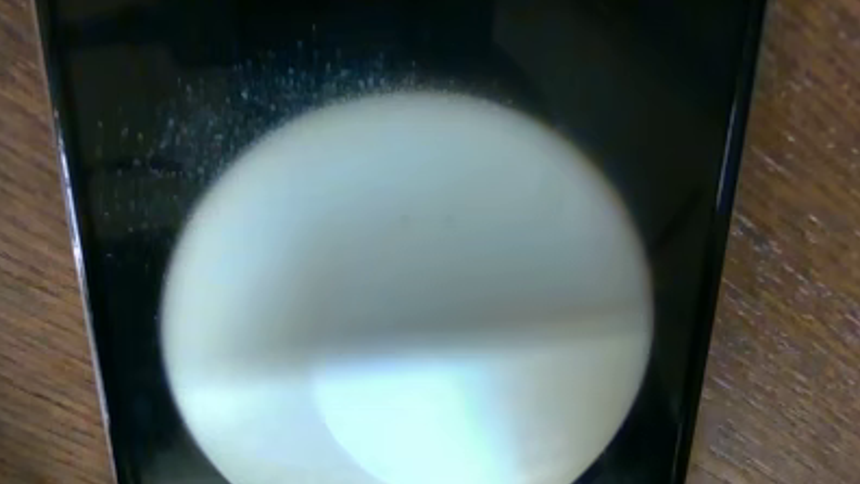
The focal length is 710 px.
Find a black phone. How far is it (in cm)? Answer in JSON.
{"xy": [213, 33], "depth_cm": 7.2}
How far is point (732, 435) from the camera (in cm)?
10.0
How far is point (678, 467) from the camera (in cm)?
9.7
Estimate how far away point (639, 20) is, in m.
0.075
